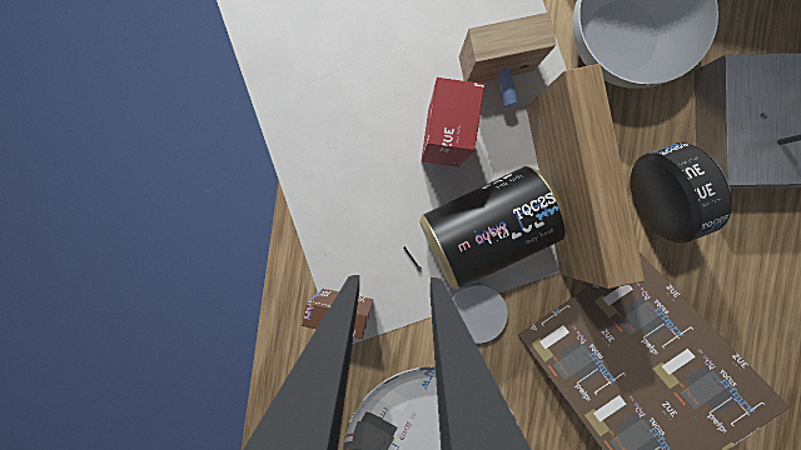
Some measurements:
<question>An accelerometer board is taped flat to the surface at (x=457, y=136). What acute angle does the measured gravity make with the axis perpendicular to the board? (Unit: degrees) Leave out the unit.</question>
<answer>0</answer>
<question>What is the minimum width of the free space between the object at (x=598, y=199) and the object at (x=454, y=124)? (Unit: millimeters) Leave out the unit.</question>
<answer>60</answer>
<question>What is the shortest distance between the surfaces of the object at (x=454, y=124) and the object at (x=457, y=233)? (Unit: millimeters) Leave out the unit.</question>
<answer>27</answer>
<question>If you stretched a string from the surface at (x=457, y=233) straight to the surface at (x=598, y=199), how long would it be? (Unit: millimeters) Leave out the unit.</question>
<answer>109</answer>
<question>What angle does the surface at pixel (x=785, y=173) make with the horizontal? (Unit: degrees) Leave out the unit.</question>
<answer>0</answer>
